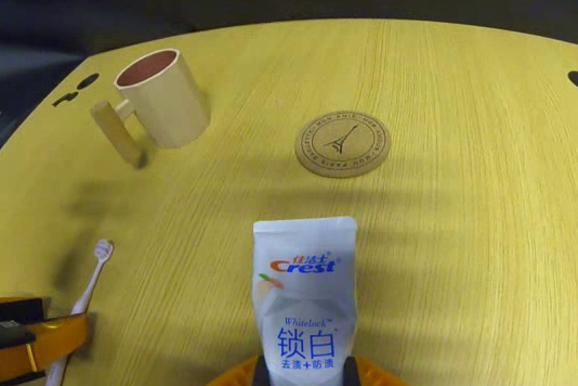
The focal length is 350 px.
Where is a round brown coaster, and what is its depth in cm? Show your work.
Pixel: (342, 140)
Opposite edges: (296, 144), (390, 144)
Apparent size = 390 - 296 = 94 px
Actual size ≈ 8.9 cm
Distance from the camera = focal length * actual size / apparent size = 350 * 8.9 / 94 = 33.1 cm
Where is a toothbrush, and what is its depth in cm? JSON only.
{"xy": [102, 245], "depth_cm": 28.7}
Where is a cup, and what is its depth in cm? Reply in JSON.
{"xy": [155, 82], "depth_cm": 29.4}
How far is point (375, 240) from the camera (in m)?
0.256
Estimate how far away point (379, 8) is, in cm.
45.6
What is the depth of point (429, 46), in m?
0.408
